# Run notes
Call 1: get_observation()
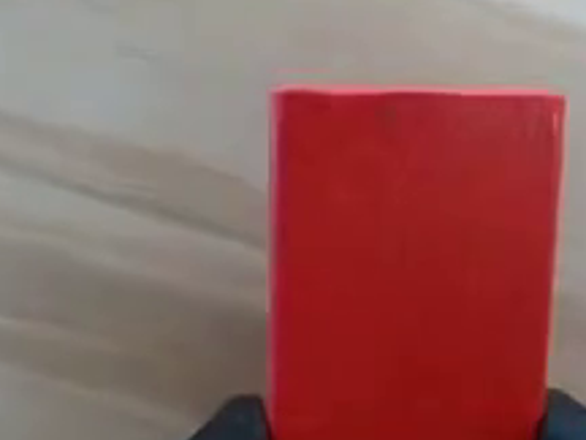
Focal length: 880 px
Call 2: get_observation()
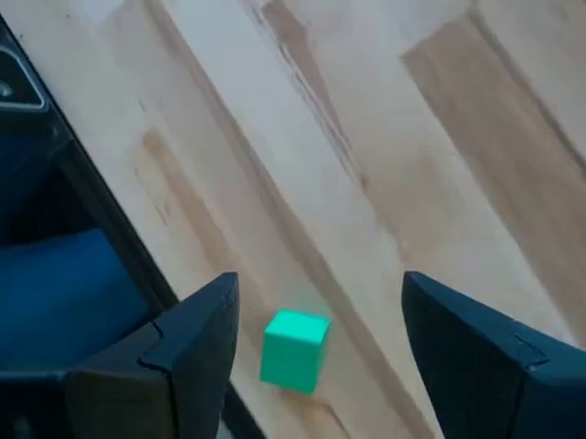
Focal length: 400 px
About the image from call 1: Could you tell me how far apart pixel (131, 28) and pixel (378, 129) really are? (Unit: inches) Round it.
That's roughly 2 inches.
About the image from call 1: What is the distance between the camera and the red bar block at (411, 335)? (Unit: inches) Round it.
Approximately 4 inches.
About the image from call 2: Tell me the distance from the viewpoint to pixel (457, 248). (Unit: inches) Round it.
8 inches or so.
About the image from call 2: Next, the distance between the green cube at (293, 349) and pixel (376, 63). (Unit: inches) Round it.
About 6 inches, straight-line.
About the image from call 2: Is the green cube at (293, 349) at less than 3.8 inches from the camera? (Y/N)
N
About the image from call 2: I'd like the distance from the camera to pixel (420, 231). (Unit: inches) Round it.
8 inches, roughly.
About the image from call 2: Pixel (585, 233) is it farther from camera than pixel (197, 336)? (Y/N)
Y
